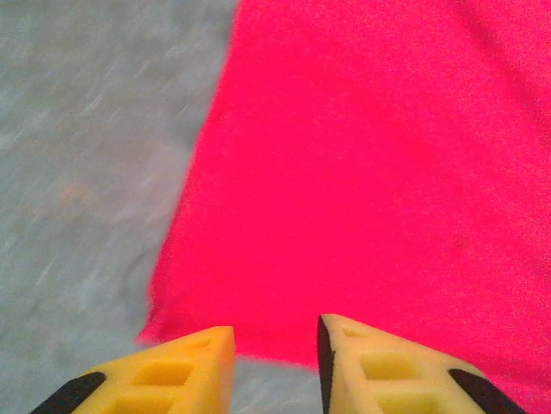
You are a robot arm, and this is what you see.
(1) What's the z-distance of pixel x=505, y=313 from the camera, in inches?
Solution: 9.7 in.
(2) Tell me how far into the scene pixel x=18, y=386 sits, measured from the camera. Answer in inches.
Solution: 7.7 in.
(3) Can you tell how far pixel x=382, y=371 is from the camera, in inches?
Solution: 2.8 in.
